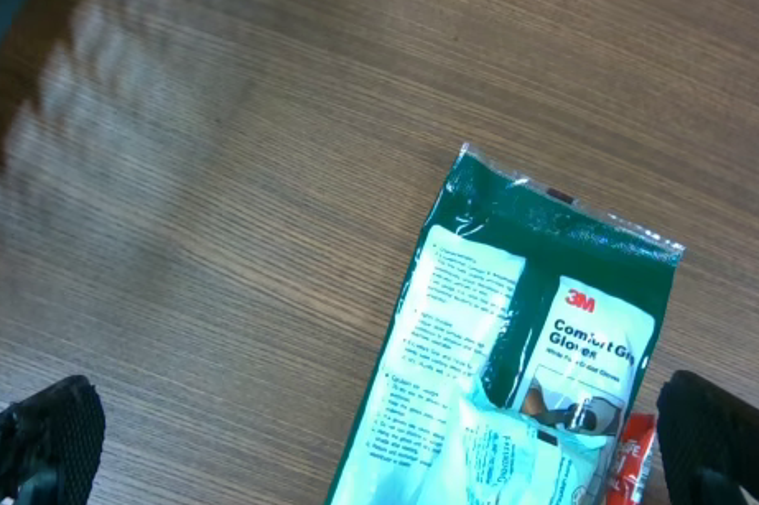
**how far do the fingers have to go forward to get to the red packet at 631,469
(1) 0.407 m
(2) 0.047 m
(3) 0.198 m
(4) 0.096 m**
4

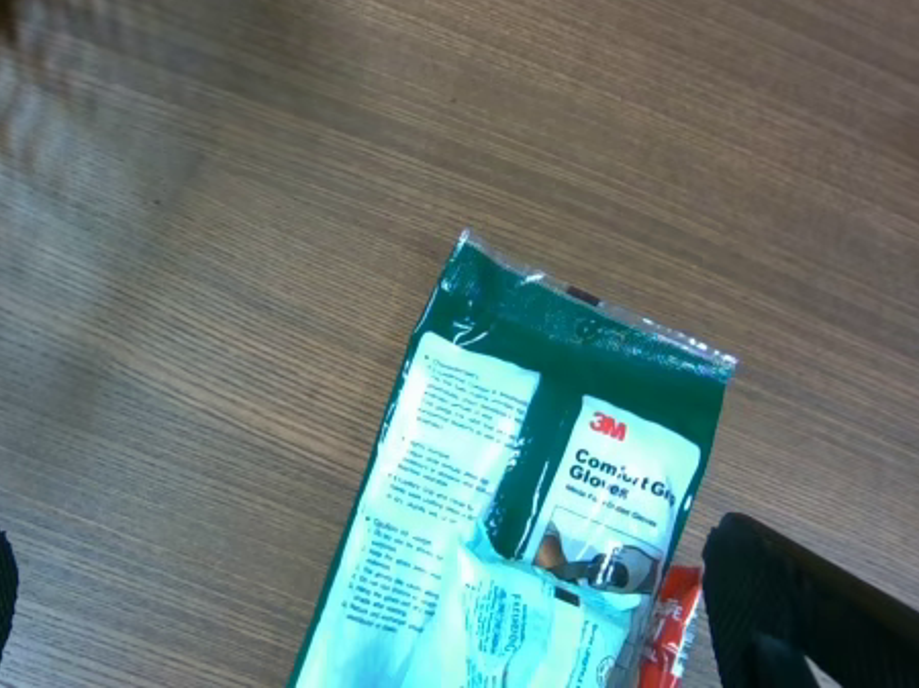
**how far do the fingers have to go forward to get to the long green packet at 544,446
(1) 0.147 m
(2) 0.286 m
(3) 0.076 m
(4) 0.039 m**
1

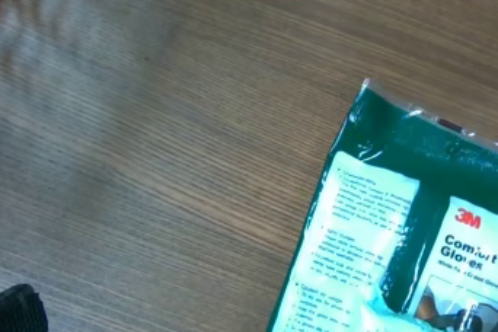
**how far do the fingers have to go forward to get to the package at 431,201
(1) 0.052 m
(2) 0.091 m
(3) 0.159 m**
3

